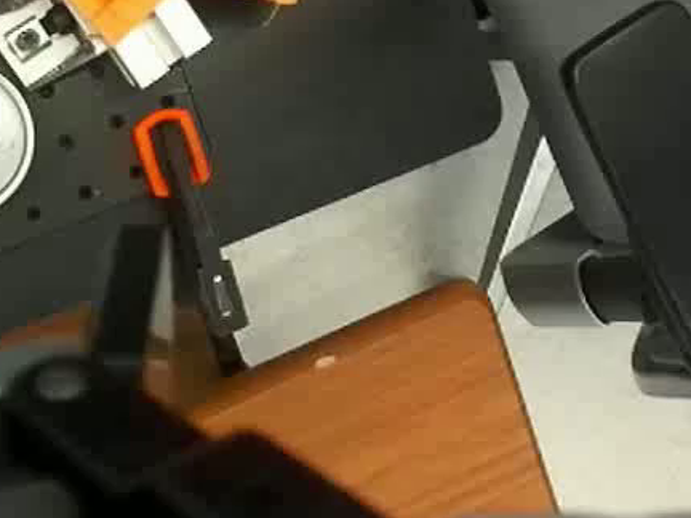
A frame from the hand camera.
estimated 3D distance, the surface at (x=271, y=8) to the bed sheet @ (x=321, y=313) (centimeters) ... no bed sheet visible
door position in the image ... not in this picture
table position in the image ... (x=378, y=421)
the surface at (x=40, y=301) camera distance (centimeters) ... 54.9
